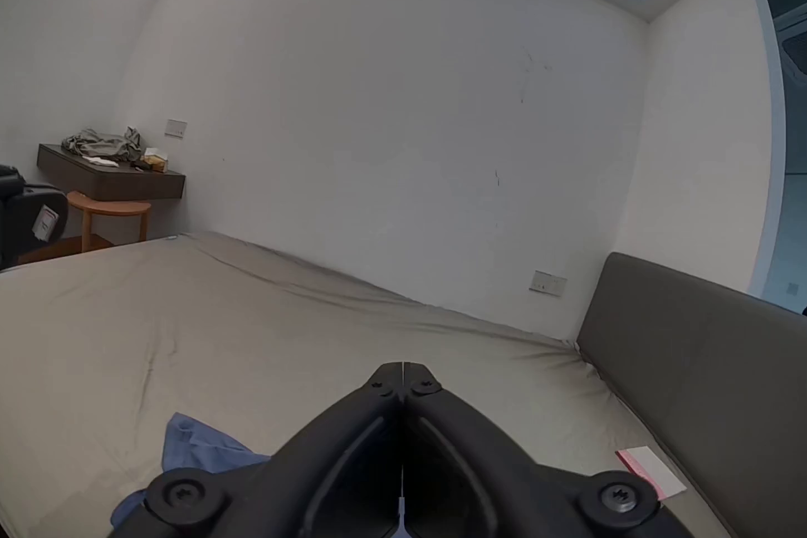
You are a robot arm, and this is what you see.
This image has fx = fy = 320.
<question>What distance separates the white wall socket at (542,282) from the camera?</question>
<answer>1408 mm</answer>
